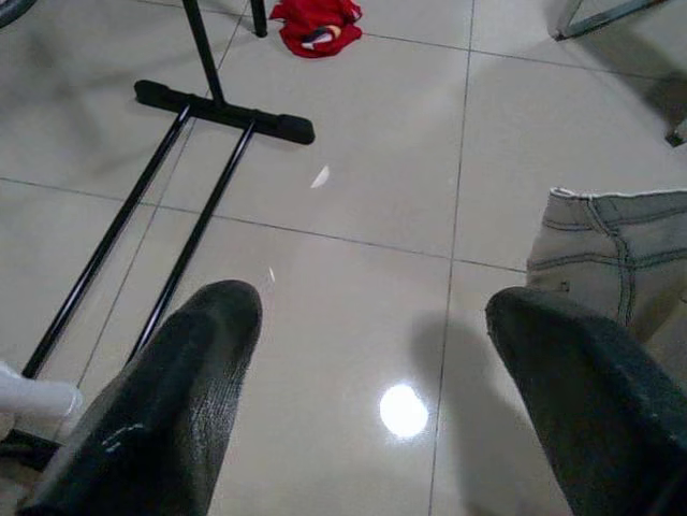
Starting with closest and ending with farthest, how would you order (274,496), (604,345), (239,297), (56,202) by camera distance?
(604,345) < (239,297) < (274,496) < (56,202)

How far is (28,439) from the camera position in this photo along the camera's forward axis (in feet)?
2.15

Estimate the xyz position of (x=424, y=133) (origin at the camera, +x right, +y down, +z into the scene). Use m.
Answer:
(0.168, -0.266, 0.918)

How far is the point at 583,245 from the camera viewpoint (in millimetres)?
337

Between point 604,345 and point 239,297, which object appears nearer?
point 604,345

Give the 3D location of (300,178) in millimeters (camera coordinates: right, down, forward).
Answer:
(-91, -160, 868)

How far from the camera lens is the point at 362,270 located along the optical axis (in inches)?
31.27

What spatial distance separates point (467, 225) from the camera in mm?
834

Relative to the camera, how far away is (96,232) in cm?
80.6

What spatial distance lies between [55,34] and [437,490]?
124.4cm

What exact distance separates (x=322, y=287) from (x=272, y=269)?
98 millimetres

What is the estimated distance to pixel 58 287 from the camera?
762 mm

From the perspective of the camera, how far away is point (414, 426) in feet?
2.26

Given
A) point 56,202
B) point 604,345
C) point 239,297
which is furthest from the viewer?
point 56,202

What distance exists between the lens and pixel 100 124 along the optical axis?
90.6 centimetres

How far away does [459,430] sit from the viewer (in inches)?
27.01

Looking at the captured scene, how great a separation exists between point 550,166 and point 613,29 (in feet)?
1.53

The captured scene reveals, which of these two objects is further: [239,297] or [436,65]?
[436,65]

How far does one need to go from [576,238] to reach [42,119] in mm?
1039

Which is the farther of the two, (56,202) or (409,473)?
(56,202)

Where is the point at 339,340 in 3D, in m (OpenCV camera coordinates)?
(-0.010, 0.138, 0.742)

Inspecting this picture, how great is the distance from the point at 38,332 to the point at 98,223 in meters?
0.22

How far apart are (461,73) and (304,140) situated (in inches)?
15.99
